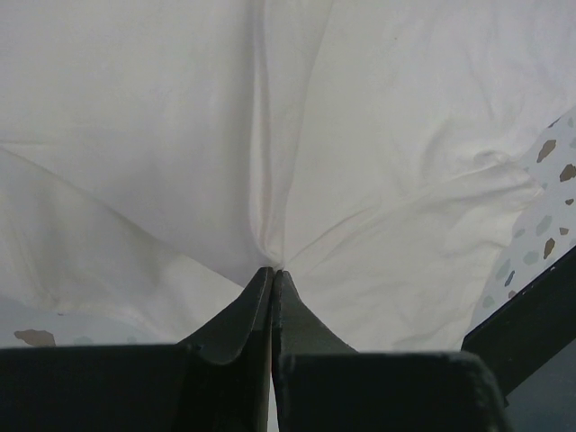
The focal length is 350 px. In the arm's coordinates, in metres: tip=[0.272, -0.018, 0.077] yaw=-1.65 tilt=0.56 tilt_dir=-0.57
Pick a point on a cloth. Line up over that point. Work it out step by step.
Cloth: at (270, 135)
Where the gripper would land: (247, 224)
Error right in the picture ≈ 0.015 m
Error up in the picture ≈ 0.051 m
Picture right, in the arm's axes = (cos(yaw), sin(yaw)) = (cos(-1.65), sin(-1.65)) = (-0.079, -0.997)
Picture up, in the arm's axes = (-sin(yaw), cos(yaw)) = (0.997, -0.079)
Move = error right * picture right + error up * picture up = 0.015 * (-0.079, -0.997) + 0.051 * (0.997, -0.079) = (0.050, -0.019) m
Target = tip + move = (0.272, -0.018) + (0.050, -0.019) = (0.322, -0.037) m
Length of the move = sqrt(0.050^2 + (-0.019)^2) = 0.053 m
Lined up before moving (within 0.02 m)? 0.053 >= 0.02, so no
